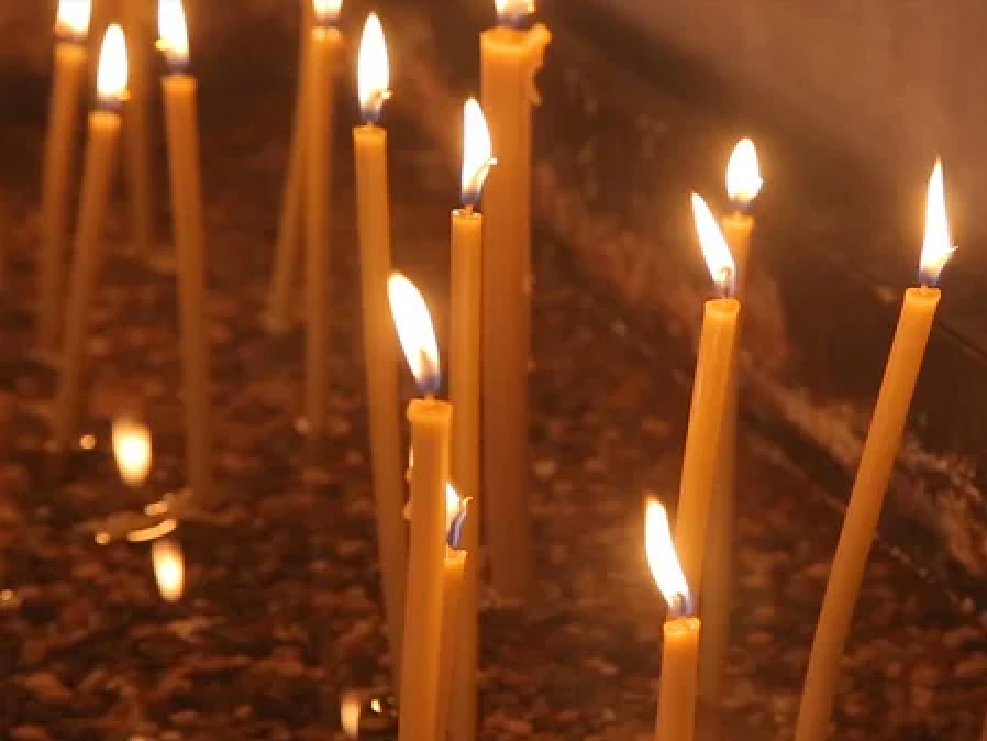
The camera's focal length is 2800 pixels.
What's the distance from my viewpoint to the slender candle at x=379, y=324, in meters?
It's roughly 0.681 m from the lens.
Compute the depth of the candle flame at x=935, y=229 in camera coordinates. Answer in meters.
Close to 0.594 m.
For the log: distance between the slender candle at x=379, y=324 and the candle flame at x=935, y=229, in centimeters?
roughly 15.5 cm
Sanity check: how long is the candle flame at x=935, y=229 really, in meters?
Roughly 0.026 m.
